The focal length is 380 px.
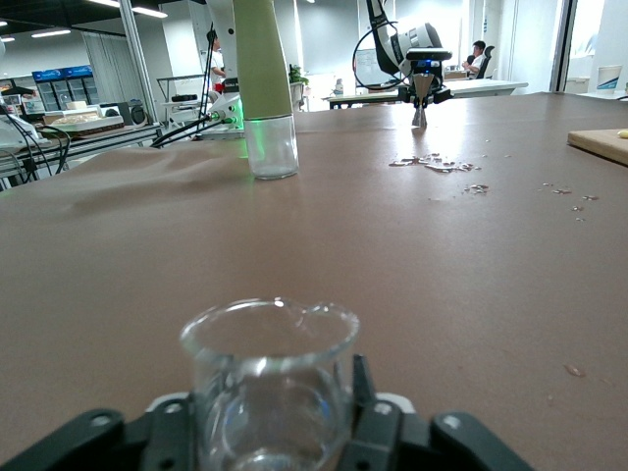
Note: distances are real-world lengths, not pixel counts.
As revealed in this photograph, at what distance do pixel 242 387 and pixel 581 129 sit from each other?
0.823 meters

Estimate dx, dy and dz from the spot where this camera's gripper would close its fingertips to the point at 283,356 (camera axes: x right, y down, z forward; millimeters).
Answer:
(-4, -6, 8)

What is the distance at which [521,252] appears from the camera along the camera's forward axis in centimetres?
26.6

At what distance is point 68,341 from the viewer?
214 mm

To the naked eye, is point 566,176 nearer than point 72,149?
Yes

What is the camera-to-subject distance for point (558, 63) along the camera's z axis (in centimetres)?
139.9

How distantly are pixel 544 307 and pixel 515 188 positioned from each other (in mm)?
234

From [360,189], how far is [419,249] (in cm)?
17.8

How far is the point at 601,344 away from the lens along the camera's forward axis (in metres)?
0.174

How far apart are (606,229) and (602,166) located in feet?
0.710

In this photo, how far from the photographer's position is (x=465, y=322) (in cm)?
19.9

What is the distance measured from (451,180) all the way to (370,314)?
299 mm

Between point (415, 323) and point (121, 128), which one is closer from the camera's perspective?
point (415, 323)

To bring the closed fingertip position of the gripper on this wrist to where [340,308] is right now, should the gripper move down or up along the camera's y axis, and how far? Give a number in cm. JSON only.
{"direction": "up", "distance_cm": 1.9}

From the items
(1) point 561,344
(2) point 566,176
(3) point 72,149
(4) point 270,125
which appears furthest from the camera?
(3) point 72,149

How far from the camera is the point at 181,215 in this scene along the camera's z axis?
0.417 m

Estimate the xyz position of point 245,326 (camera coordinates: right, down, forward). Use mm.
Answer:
(-37, 46, 198)

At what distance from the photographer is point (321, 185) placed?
478 millimetres

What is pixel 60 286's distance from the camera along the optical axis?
0.917 feet

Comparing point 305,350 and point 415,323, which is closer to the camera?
point 305,350

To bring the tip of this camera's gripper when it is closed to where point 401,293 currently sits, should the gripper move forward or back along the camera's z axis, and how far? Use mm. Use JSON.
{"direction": "forward", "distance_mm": 67}

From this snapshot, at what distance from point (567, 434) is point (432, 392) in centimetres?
4.8

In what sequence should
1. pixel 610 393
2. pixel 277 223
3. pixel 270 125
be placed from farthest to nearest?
pixel 270 125
pixel 277 223
pixel 610 393

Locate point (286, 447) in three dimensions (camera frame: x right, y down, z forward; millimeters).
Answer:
(-9, 61, 109)

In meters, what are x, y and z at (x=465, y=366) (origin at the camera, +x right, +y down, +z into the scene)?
(0.066, 0.058, 0.168)

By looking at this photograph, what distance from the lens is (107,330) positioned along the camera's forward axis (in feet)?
0.723

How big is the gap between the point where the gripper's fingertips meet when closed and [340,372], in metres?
0.041
